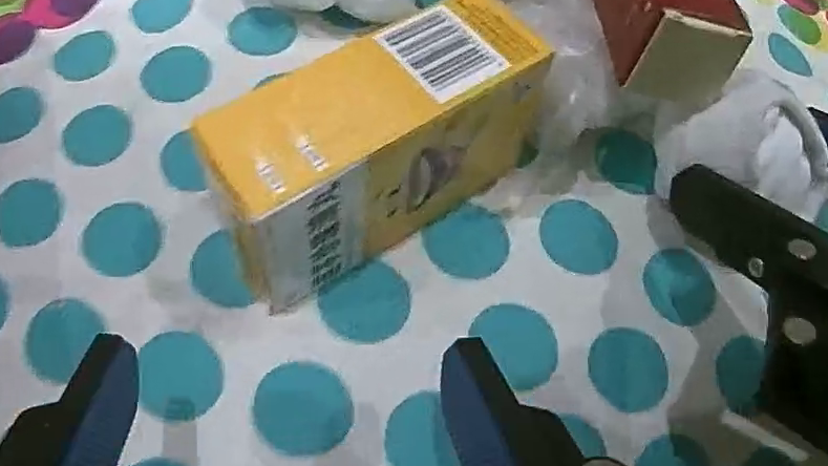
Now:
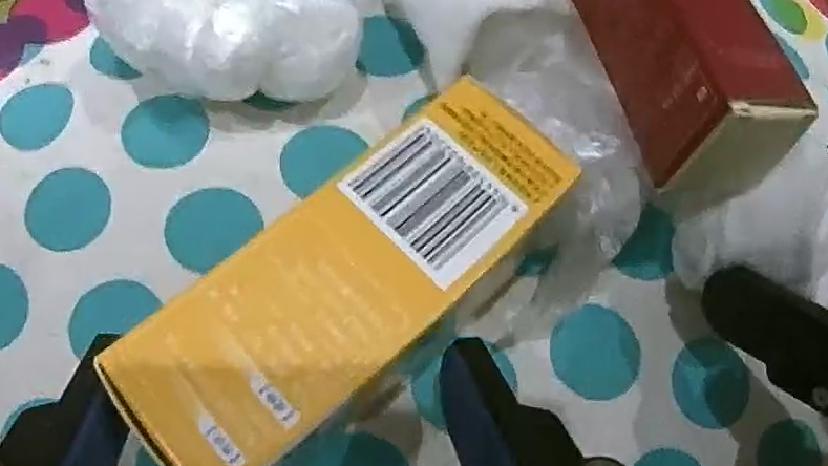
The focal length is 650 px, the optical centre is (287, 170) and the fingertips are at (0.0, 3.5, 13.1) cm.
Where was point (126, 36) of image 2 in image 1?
out of view
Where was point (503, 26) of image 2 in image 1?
out of view
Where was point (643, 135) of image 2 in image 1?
[615, 50]
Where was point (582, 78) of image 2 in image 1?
[581, 16]
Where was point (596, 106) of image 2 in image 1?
[585, 32]
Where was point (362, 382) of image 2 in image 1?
[377, 149]
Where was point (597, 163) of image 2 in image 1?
[574, 61]
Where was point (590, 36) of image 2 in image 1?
out of view
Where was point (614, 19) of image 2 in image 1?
out of view
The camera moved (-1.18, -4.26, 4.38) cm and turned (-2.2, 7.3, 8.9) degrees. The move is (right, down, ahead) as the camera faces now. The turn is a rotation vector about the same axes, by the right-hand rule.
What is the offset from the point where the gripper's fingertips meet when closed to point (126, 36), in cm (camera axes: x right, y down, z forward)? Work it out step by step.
In image 1: out of view, so can't triangulate
Depth ≈ 15.9 cm
Right of the camera ≈ -4.1 cm
Down from the camera ≈ -3.4 cm
From the fingertips = (right, down, depth) − fingertips = (-4.1, -3.4, 15.9) − (0.0, 3.5, 13.1) = (-4.1, -6.9, 2.8) cm
Between the fingers? no
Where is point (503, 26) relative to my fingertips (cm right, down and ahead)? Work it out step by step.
In image 1: out of view, so can't triangulate
Depth ≈ 15.0 cm
Right of the camera ≈ 5.3 cm
Down from the camera ≈ -3.5 cm
From the fingertips = (right, down, depth) − fingertips = (5.3, -3.5, 15.0) − (0.0, 3.5, 13.1) = (5.3, -7.0, 1.9) cm
Between the fingers? no
